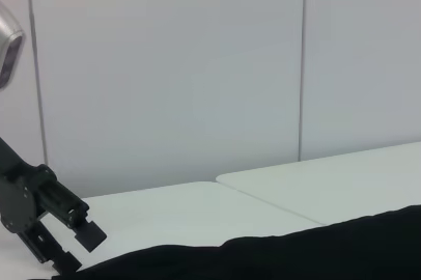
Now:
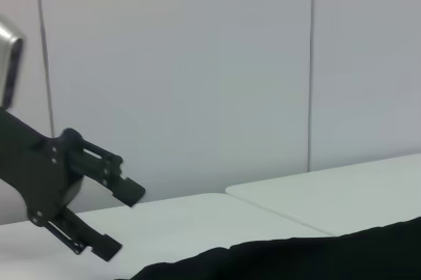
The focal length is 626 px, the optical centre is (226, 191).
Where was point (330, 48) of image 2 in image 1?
[322, 36]
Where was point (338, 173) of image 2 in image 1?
[329, 163]
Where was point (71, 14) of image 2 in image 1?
out of view
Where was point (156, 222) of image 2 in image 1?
[145, 210]
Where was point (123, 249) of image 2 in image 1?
[112, 236]
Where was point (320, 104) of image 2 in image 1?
[312, 93]
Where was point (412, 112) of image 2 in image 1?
[403, 102]
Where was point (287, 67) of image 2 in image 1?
[279, 56]
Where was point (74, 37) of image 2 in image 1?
[63, 23]
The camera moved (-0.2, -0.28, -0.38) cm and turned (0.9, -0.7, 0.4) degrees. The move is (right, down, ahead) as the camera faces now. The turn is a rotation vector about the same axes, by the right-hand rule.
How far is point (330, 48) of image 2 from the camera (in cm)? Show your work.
Match in image 1: (322, 36)
Lens distortion: small
Without the rotation = (322, 36) rotated by (-0.9, 0.7, -0.4) degrees = (328, 45)
Disparity in y = 45 - 48 = -3 px, too small to triangulate
Depth by eye: about 100.9 cm
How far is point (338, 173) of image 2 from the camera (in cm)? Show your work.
Match in image 1: (329, 163)
Lens distortion: small
Without the rotation = (329, 163) rotated by (-0.9, 0.7, -0.4) degrees = (337, 172)
Disparity in x = 337 - 338 = -1 px, too small to triangulate
Depth by eye: about 100.3 cm
